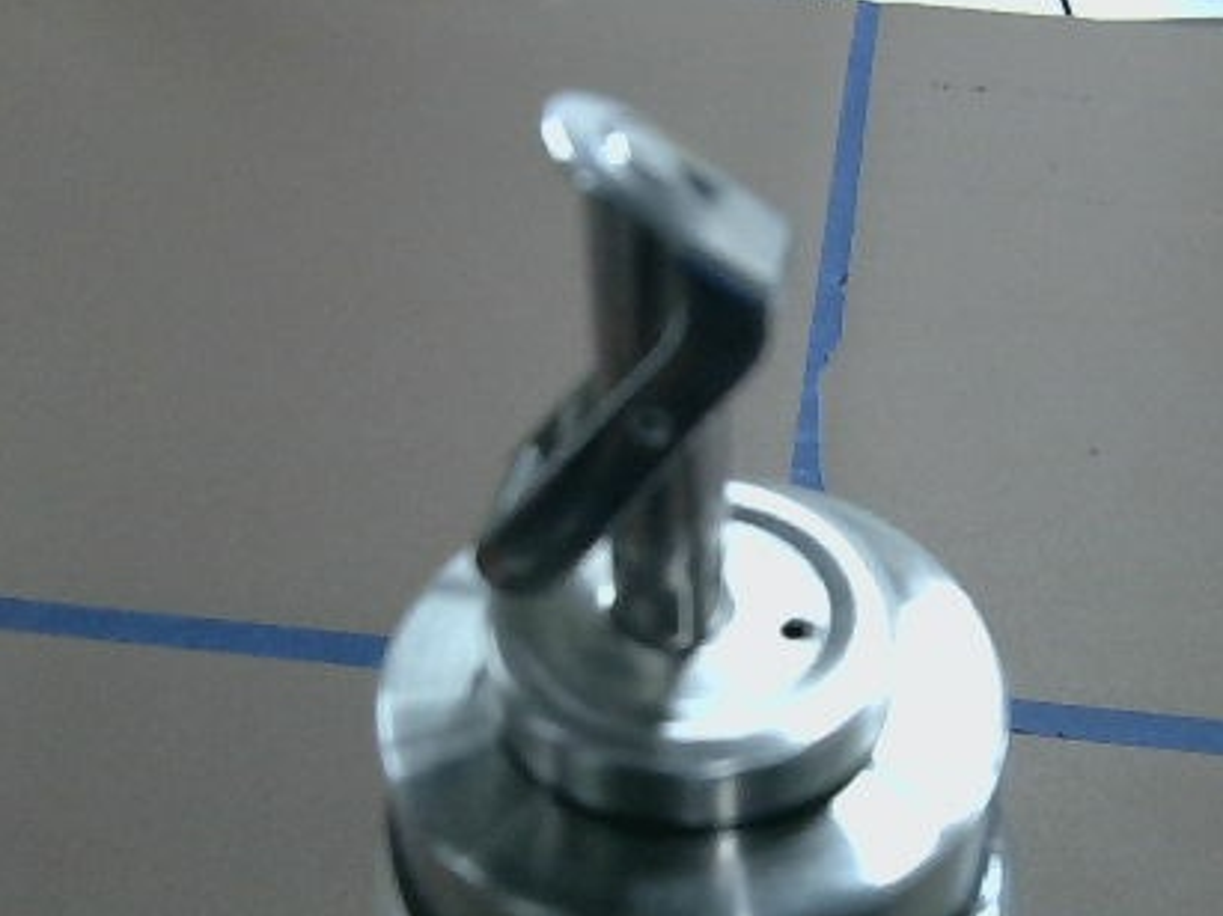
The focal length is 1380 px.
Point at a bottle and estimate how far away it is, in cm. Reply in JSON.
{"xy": [688, 718], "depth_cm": 10.0}
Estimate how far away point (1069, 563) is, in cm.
36.2
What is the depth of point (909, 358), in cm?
42.3
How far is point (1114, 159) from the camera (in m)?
0.518
